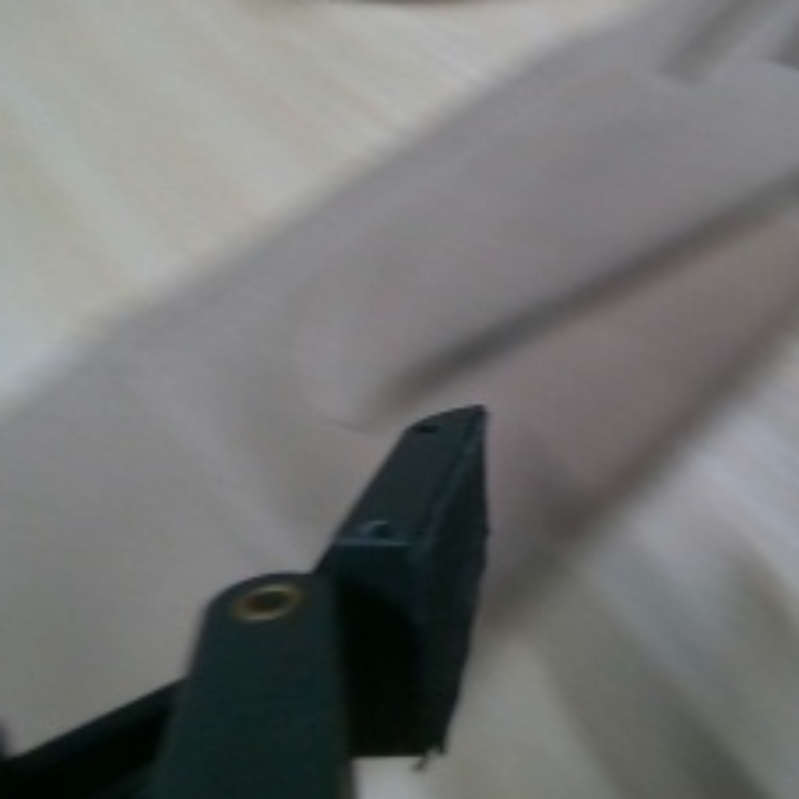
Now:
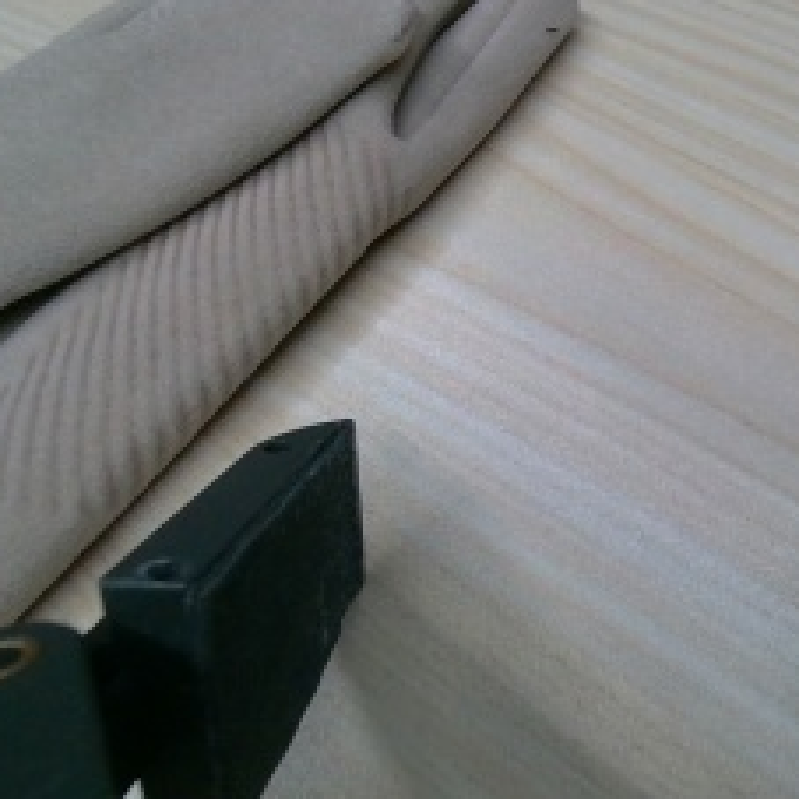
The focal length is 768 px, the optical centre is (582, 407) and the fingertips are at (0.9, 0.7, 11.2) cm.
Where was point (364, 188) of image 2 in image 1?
[785, 276]
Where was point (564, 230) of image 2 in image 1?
out of view
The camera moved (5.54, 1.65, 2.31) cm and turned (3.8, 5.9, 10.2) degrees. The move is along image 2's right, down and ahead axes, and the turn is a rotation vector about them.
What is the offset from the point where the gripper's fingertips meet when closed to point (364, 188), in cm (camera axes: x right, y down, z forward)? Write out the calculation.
Same point in image 1: (785, 276)
Lens distortion: small
With the camera's turn undone = (785, 276) rotated by (-3.8, -5.9, -10.2) degrees = (680, 304)
Shift in x = 680 − 364 = 316 px
Pixels from centre = 680 − 582 = 98 px
Depth = (focal length × move right − pixels from centre × move ahead) / shift = (768 × 5.54 − 98 × 2.31) / 316 = (4254.72 − 226.38) / 316 = 4028.34 / 316 = 12.7 cm
Right of the camera = (x − centre x) × depth / focal length = (364 − 582) × 12.7 / 768 = -3.6 cm
Down from the camera = (y − centre y) × depth / focal length = (188 − 407) × 12.7 / 768 = -3.6 cm
From the fingertips = (right, down, depth) − fingertips = (-3.6, -3.6, 12.7) − (0.9, 0.7, 11.2) = (-4.5, -4.3, 1.5) cm
Between the fingers? no
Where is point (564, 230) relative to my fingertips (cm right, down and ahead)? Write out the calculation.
Same point in image 1: out of view, so can't triangulate
Depth ≈ 13.5 cm
Right of the camera = (x − centre x) × depth / focal length = (564 − 582) × 13.5 / 768 = -0.3 cm
Down from the camera = (y − centre y) × depth / focal length = (230 − 407) × 13.5 / 768 = -3.1 cm
From the fingertips = (right, down, depth) − fingertips = (-0.3, -3.1, 13.5) − (0.9, 0.7, 11.2) = (-1.2, -3.8, 2.3) cm
Between the fingers? no
